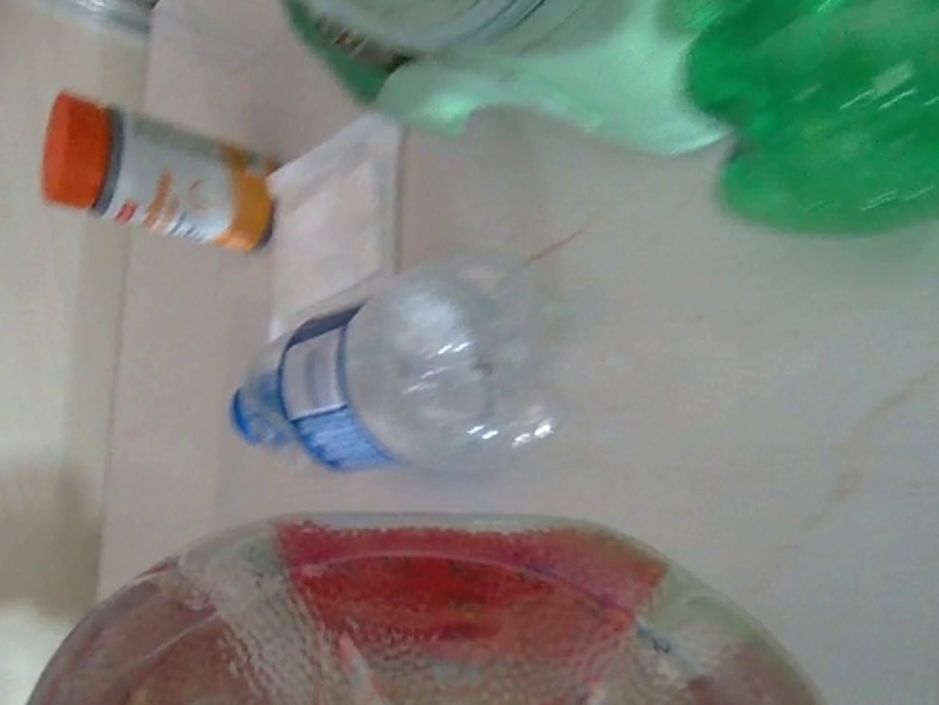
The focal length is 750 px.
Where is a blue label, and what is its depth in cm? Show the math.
Pixel: (320, 412)
Opposite edges: (311, 319), (347, 470)
Apparent size = √((347 − 311)² + (470 − 319)²) = 155 px
True size ≈ 5.0 cm
Depth = focal length × true size ÷ apparent size = 750 × 5.0 ÷ 155 = 24.2 cm
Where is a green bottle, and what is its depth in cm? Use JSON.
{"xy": [866, 97], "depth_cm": 11.7}
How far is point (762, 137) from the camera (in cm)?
13.6
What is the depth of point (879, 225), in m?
0.136
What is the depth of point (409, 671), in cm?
6.8
